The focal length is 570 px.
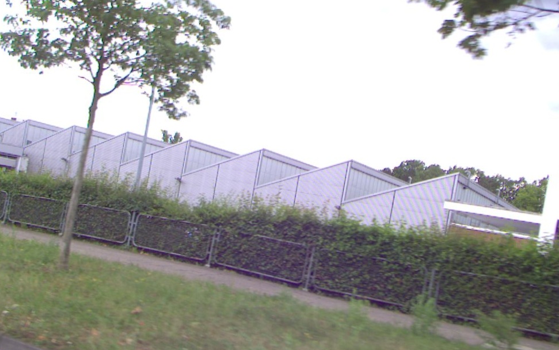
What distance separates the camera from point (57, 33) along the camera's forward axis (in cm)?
781

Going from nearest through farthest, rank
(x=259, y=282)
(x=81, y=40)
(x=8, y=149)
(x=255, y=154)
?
(x=81, y=40) < (x=259, y=282) < (x=255, y=154) < (x=8, y=149)

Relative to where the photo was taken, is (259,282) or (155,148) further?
(155,148)

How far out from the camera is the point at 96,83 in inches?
313

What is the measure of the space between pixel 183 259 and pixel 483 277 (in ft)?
22.2

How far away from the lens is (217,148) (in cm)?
6113

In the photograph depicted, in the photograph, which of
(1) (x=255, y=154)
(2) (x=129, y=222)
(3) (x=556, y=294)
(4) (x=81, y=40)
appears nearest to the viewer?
(4) (x=81, y=40)

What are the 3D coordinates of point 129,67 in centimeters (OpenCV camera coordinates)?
(-214, -147, 822)

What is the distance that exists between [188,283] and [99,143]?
58902 mm

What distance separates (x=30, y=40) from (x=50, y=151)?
65.4 meters

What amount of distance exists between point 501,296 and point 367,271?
2474mm

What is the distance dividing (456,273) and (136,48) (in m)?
6.60

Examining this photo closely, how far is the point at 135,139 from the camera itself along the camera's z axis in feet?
207

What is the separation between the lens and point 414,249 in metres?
10.7

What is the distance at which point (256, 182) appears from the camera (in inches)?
2064

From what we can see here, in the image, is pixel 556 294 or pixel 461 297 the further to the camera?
pixel 461 297

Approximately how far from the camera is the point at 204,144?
5936 cm

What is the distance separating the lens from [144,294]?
6.90 meters

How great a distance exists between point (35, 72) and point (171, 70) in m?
2.79

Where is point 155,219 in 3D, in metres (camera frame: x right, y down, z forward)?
(-3.04, 1.05, 13.92)

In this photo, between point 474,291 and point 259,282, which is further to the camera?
point 259,282

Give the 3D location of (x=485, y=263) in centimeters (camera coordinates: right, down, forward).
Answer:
(363, 150, 993)

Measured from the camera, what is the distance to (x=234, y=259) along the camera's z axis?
40.9 ft
